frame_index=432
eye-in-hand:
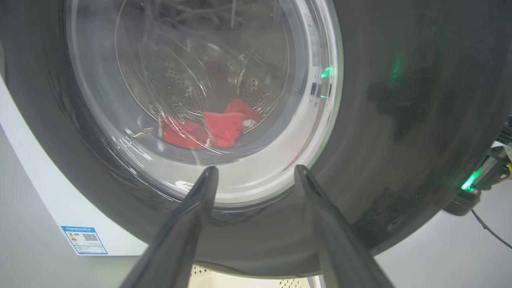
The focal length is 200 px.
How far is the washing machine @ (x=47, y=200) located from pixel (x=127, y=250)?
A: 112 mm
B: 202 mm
B
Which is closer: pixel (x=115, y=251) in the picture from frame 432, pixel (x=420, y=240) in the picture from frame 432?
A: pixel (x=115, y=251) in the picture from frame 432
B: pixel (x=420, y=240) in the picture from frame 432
A
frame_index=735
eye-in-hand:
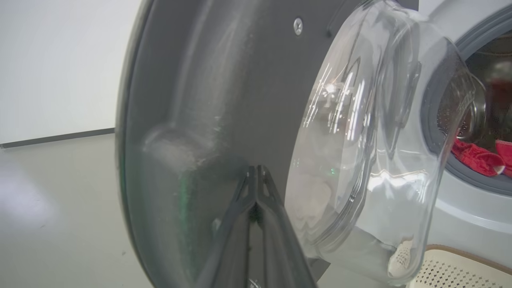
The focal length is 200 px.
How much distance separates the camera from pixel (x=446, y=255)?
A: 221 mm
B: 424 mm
B
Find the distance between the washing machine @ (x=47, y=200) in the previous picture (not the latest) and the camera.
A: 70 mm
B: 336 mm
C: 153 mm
B
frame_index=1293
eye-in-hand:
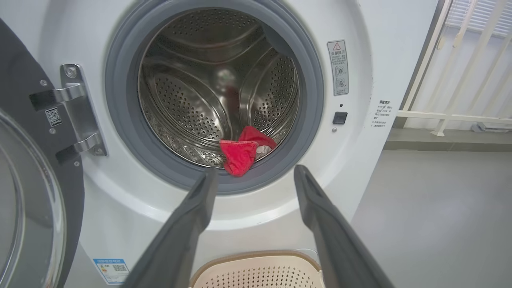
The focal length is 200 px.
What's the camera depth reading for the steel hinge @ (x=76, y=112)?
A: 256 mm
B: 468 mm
A
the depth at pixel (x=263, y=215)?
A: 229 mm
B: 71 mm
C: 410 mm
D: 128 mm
C
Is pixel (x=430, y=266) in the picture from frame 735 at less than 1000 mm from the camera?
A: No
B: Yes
B
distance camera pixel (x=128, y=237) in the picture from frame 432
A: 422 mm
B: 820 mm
A
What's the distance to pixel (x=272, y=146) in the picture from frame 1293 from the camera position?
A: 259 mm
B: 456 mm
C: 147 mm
B
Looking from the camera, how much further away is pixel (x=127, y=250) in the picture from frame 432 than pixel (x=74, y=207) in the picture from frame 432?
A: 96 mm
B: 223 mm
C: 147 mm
A
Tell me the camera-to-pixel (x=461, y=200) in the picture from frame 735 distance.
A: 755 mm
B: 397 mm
B
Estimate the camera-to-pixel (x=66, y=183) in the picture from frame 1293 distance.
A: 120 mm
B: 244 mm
B
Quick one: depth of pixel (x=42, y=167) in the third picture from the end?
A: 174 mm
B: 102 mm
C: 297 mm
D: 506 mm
C
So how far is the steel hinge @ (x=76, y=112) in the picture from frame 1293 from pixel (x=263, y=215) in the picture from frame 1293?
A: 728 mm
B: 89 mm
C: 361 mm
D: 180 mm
C
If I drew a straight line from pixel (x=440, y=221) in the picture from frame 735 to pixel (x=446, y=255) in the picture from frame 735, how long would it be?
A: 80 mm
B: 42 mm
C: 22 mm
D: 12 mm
A
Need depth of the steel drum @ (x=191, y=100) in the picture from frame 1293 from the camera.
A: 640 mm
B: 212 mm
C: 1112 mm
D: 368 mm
A
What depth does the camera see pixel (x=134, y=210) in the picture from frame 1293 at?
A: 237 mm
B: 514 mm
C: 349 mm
C
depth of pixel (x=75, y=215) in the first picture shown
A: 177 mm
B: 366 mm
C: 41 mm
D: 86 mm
B
